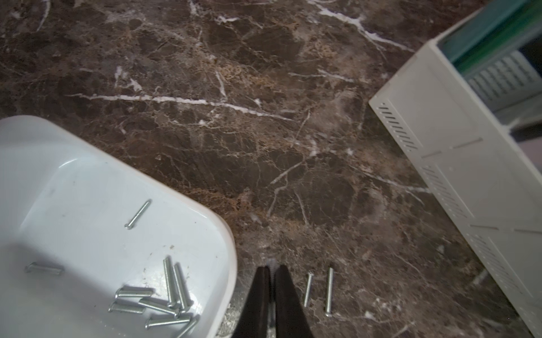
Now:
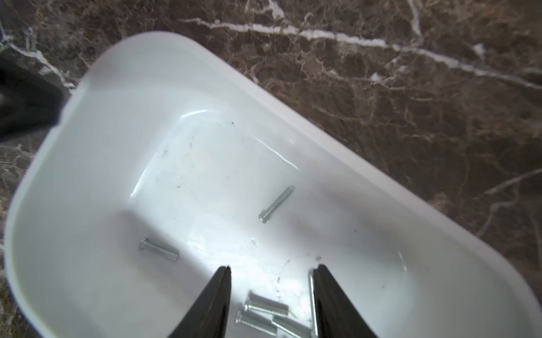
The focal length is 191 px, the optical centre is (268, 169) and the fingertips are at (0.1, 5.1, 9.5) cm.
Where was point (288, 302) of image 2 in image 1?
[153, 285]
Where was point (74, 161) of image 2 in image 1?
out of view
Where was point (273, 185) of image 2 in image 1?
[136, 201]
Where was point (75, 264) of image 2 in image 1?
out of view
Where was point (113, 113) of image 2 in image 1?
out of view
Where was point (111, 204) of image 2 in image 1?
[3, 238]
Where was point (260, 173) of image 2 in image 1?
[126, 194]
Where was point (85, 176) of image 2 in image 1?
out of view
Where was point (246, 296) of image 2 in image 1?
[118, 288]
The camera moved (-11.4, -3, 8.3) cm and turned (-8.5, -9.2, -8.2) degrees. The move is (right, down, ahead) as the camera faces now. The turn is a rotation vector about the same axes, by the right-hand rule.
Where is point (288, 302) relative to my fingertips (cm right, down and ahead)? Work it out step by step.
In image 1: (153, 285)
Lens distortion: small
Without the rotation = (153, 285) rotated by (8.5, 9.2, 8.2) degrees = (186, 229)
Parallax in x = 186 - 288 = -102 px
Pixels from centre = 186 - 268 = -82 px
Depth = (focal length * move right - pixels from centre * move ahead) / parallax = (191 * (-11.4) - (-82) * 8.3) / (-102) = (-2177.4 - (-680.6)) / (-102) = -1496.8 / (-102) = 14.7 cm
Right of the camera: about 1.5 cm
Down from the camera: about 9.6 cm
Offset = (right, down, depth) - fingertips = (1.5, 9.6, 14.7) - (0.1, 5.1, 9.5) = (1.4, 4.5, 5.2) cm
Between the fingers? no
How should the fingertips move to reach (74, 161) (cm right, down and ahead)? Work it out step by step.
In image 1: out of view, so can't triangulate
Depth: about 11.5 cm
Right of the camera = (x - centre x) * depth / focal length = (74 - 268) * 11.5 / 191 = -11.7 cm
Down from the camera = (y - centre y) * depth / focal length = (161 - 169) * 11.5 / 191 = -0.5 cm
Offset = (right, down, depth) - fingertips = (-11.7, -0.5, 11.5) - (0.1, 5.1, 9.5) = (-11.8, -5.6, 2.0) cm
Between the fingers? no
